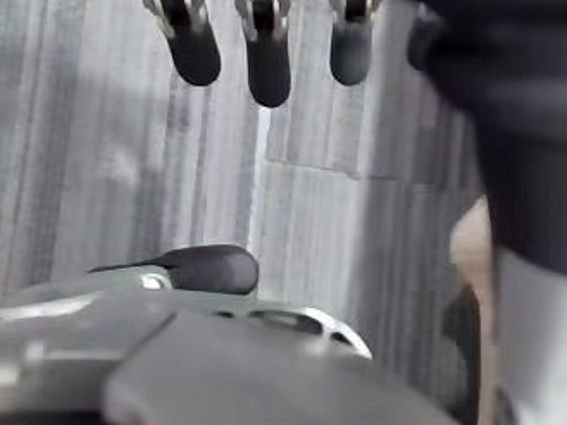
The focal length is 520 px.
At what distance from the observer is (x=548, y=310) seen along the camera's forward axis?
0.067 metres

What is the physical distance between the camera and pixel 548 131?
0.053 m

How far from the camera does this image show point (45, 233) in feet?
1.662

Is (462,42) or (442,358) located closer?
(462,42)

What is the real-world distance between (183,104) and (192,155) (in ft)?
0.190

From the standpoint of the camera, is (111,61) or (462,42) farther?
(111,61)

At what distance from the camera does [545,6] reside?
4.8cm

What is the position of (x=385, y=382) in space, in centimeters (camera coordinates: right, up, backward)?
(1.7, -2.8, -8.8)

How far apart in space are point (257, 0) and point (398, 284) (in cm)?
51.5

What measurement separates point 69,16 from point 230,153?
8.47 inches

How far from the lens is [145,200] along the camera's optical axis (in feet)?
1.807

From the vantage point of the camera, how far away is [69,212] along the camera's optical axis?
51.3 centimetres

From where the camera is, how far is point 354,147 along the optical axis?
619 mm

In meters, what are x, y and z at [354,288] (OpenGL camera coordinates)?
(0.083, -0.088, -0.614)

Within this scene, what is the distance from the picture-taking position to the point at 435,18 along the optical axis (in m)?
0.063

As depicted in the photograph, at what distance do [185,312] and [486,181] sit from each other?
6.6 cm

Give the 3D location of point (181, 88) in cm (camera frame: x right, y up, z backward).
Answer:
(-11.2, 13.8, -57.0)

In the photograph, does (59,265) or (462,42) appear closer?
(462,42)

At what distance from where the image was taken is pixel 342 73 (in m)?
0.187

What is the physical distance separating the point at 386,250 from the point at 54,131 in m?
0.385
